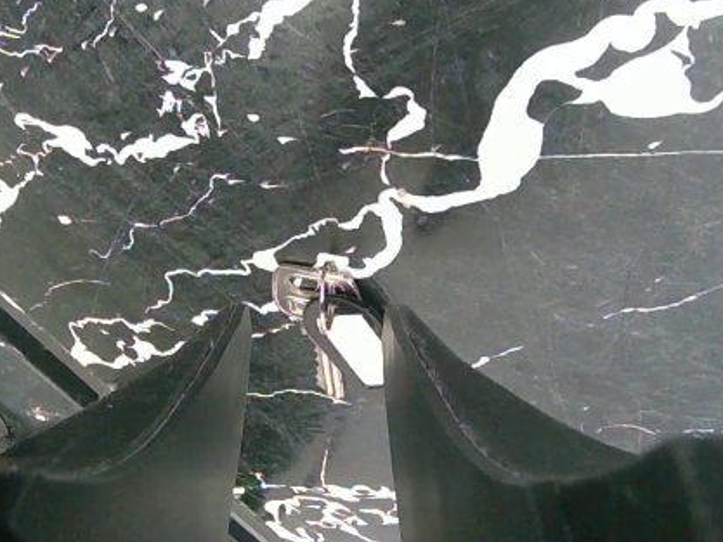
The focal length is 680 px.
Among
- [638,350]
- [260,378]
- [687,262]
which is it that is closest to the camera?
[687,262]

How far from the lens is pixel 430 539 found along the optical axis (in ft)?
0.29

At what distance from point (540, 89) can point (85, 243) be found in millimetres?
132

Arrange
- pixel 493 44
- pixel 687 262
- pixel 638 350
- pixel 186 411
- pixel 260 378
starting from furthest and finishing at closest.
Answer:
pixel 260 378 > pixel 638 350 > pixel 687 262 > pixel 493 44 > pixel 186 411

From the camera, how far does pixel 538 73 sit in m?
0.12

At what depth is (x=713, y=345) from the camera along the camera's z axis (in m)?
0.16

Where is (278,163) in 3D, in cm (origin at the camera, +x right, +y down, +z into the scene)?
(-1.9, -2.4, 15.2)

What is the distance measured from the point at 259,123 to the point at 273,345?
0.253 feet

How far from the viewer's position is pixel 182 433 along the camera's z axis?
8.1cm

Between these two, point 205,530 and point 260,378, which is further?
point 260,378

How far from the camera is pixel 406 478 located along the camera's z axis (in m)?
0.11

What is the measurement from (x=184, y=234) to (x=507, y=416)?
0.11 meters

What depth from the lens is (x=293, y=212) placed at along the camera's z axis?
0.16 metres

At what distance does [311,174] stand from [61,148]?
0.219 ft

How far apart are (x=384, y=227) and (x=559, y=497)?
11.6cm

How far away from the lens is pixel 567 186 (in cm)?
13.8

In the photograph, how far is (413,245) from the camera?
0.16 m

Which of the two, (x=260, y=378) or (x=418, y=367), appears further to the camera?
(x=260, y=378)

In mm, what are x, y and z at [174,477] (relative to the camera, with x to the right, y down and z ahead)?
(-21, 23, 76)

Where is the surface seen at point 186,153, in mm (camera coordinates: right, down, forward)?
(-41, -28, 157)

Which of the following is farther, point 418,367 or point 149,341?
point 149,341

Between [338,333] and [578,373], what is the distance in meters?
0.06

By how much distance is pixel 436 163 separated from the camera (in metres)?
0.14
